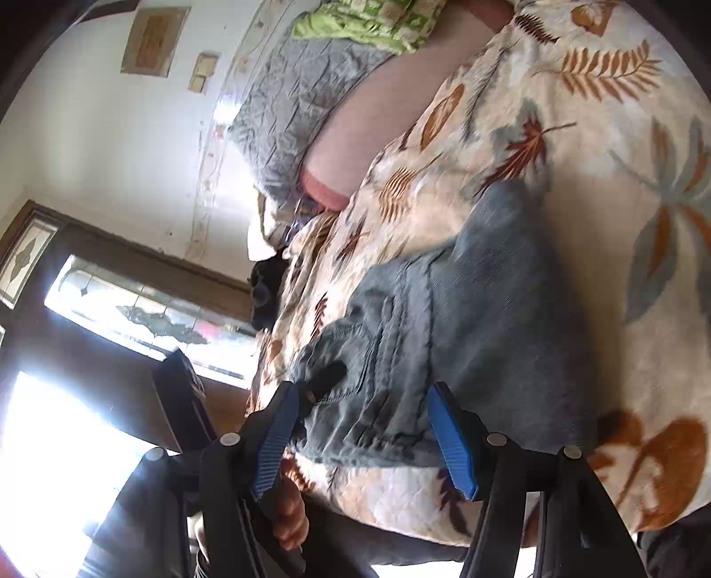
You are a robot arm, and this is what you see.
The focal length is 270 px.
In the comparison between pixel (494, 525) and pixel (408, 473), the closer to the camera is pixel (494, 525).
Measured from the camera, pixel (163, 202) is 106.2 centimeters away.
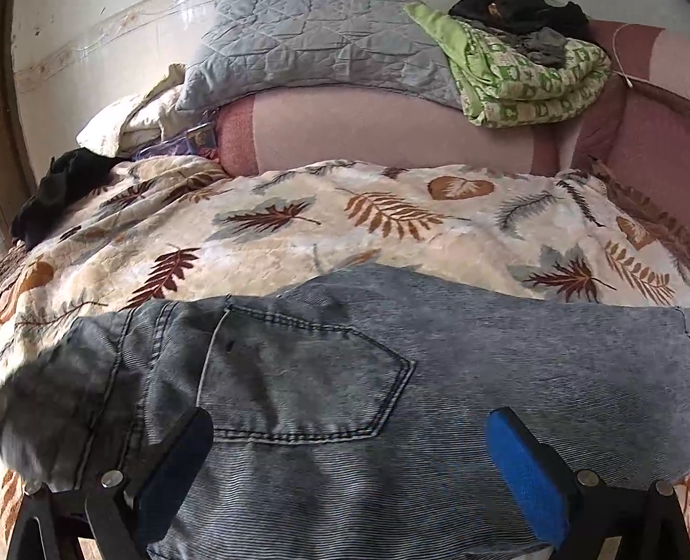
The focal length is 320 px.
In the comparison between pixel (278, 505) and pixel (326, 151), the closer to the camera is pixel (278, 505).
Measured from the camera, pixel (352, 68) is 55.0 centimeters away.
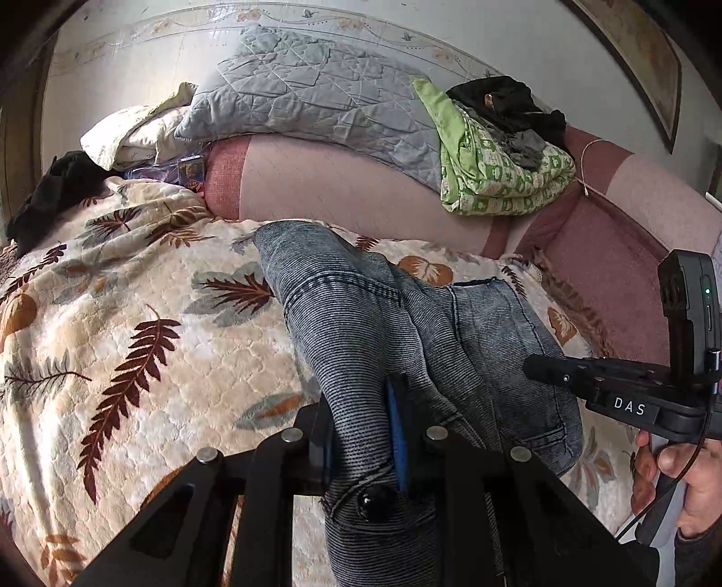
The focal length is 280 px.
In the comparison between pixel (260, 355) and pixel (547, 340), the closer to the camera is pixel (547, 340).
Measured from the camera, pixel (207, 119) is 40.0 centimeters away.
